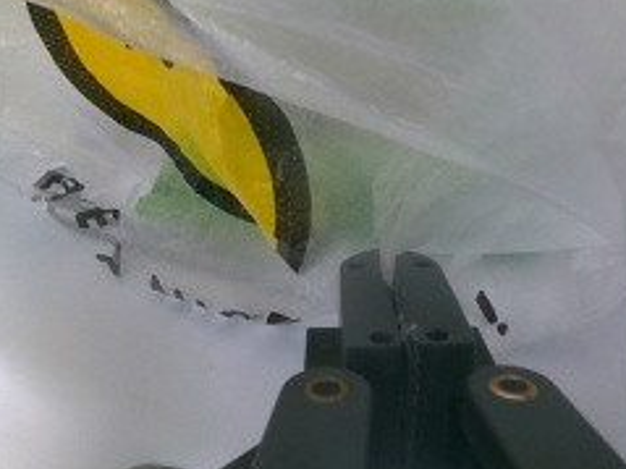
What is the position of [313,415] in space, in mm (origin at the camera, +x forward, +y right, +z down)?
(66, 0, 21)

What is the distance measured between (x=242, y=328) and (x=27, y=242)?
0.299ft

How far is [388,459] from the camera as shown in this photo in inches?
3.20

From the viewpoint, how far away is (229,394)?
15.3cm

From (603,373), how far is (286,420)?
10.1 centimetres

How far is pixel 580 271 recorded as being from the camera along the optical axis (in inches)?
6.19

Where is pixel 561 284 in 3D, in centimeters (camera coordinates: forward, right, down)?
(15.5, 6.9, 1.4)

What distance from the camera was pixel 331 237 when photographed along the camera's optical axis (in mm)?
160

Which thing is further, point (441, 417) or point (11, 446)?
point (11, 446)

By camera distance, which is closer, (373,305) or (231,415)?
(373,305)

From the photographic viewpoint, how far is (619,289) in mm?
154

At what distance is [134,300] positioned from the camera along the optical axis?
0.176 meters

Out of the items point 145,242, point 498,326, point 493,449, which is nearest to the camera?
point 493,449

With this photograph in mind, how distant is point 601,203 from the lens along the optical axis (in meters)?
0.168

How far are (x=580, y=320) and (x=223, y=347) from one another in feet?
0.319

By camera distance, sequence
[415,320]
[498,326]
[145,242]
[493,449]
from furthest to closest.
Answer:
1. [145,242]
2. [498,326]
3. [415,320]
4. [493,449]

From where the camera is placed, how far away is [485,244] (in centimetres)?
16.1

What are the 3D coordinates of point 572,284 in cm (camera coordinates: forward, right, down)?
(15.5, 7.2, 1.4)

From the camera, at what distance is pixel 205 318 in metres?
0.167

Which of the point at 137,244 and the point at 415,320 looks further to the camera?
the point at 137,244

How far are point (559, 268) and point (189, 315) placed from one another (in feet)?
0.352

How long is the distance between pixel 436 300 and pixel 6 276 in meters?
0.160

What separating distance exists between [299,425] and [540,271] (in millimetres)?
115
